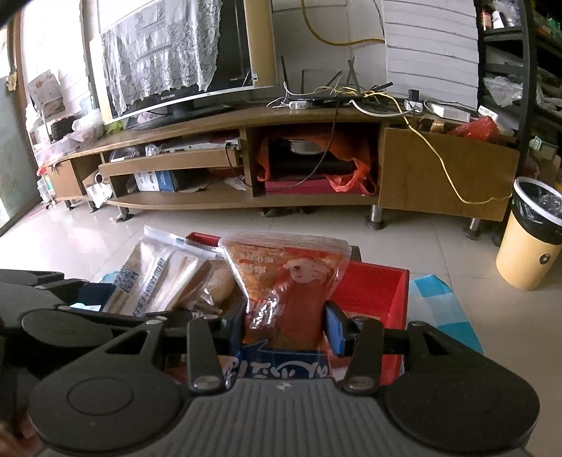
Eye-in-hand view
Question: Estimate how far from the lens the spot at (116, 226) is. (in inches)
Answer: Approximately 41.8in

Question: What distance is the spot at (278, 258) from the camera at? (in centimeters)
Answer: Approximately 14.2cm

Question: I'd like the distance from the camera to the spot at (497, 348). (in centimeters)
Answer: Approximately 43.6cm

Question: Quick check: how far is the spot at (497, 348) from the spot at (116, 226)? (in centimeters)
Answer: Approximately 149.1cm

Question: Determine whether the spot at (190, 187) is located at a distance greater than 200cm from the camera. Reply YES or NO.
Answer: NO

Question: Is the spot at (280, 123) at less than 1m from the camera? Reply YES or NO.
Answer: YES

